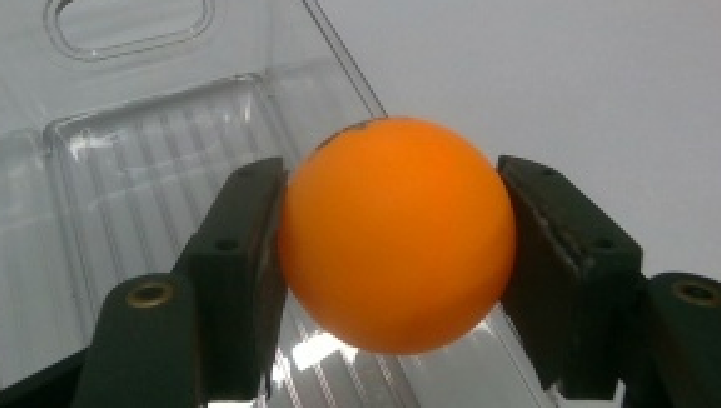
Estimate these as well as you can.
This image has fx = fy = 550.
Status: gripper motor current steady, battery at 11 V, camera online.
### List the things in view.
An orange ball, two dark gripper jaws, a clear ribbed plastic tray and a pale surface.

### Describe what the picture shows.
A gripper with dark jaws holds a smooth orange ball above a clear plastic tray on a pale surface.

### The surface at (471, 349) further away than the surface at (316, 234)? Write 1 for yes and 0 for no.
1

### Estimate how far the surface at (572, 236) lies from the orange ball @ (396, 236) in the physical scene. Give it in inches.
1.0

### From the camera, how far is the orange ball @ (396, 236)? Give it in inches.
2.6

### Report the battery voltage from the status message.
11 V

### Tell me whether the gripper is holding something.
Yes, it is.

